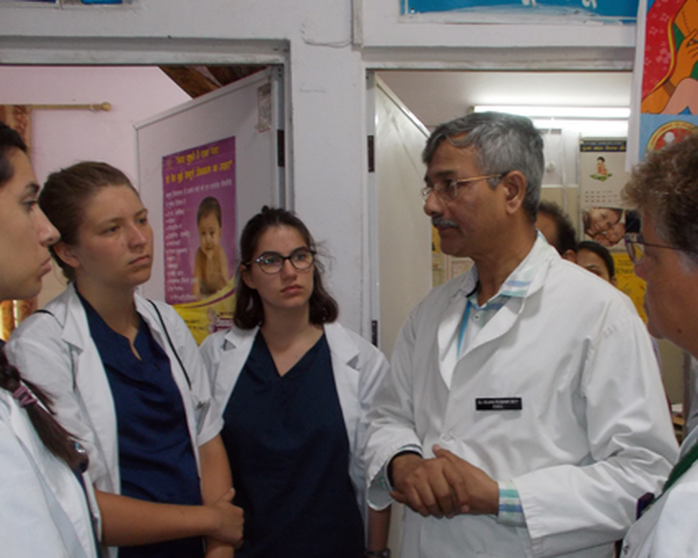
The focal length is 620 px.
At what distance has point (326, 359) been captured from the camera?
5.91 ft

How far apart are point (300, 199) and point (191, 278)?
0.72 m

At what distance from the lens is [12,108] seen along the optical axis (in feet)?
14.7

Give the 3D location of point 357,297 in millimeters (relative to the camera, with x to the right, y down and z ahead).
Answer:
(31, 66, 2108)

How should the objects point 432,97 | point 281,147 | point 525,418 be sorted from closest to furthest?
point 525,418, point 281,147, point 432,97

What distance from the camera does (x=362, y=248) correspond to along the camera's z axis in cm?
212

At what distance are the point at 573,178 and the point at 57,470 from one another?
13.9ft

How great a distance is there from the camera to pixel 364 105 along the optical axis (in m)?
2.13

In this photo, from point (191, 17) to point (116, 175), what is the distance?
0.77 metres

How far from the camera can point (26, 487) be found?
0.81m

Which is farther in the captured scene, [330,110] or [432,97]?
[432,97]

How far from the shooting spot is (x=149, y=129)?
9.51ft

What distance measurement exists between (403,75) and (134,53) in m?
1.99

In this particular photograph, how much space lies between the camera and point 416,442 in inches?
57.7

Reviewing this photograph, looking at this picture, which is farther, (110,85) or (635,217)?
(110,85)

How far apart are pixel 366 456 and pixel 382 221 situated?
1.01m

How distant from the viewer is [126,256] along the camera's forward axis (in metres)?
1.53

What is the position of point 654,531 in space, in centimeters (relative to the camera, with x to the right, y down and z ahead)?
(36, 30, 71)

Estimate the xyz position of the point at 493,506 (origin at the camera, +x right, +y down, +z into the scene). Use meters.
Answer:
(0.29, 0.46, 1.23)

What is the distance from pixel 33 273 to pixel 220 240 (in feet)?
4.53

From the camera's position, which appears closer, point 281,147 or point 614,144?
point 281,147

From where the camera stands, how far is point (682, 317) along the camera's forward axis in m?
0.88

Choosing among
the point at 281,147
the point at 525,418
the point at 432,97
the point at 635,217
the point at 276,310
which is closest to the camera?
the point at 635,217
